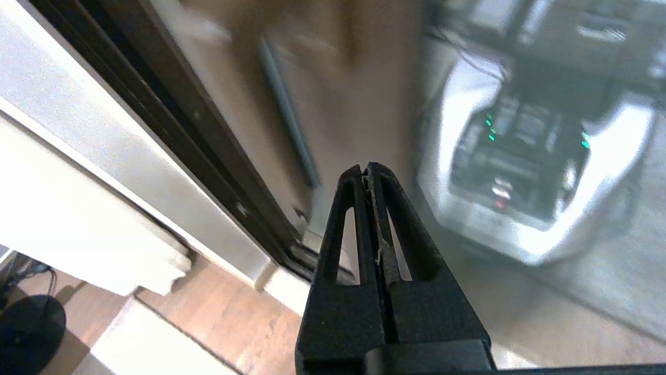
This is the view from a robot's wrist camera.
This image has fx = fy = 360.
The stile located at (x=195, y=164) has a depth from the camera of 25.0 inches.
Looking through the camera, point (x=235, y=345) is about 43.4 inches away.
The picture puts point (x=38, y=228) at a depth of 31.5 inches.
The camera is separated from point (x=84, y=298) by 50.5 inches.
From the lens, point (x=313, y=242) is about 48.1 inches away.
